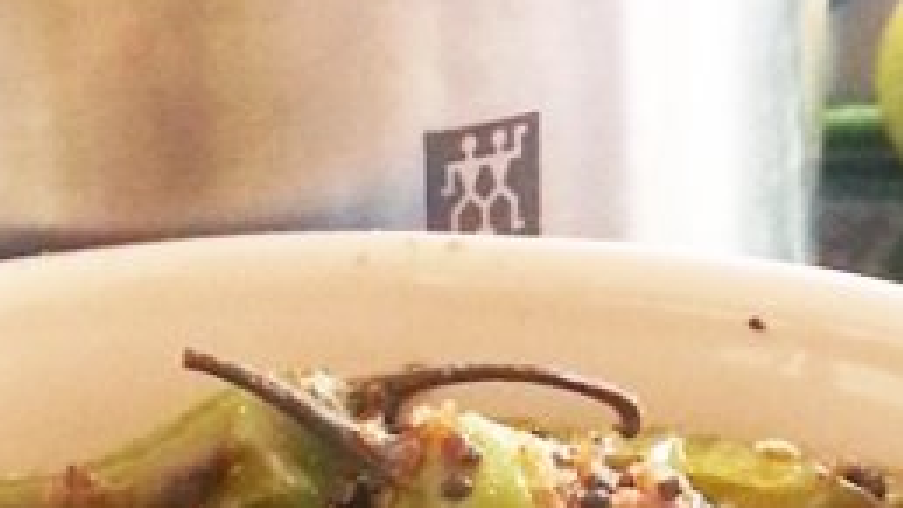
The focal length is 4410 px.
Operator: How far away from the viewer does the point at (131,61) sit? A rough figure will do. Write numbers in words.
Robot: forty-four centimetres
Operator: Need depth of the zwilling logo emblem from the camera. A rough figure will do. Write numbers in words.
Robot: forty-six centimetres
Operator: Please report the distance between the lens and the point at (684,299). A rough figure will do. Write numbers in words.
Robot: forty-three centimetres
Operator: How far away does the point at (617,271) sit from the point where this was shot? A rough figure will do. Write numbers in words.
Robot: forty-three centimetres
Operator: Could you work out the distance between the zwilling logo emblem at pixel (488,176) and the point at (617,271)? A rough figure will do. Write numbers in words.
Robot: three centimetres
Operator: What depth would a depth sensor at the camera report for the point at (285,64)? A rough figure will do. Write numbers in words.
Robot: forty-four centimetres
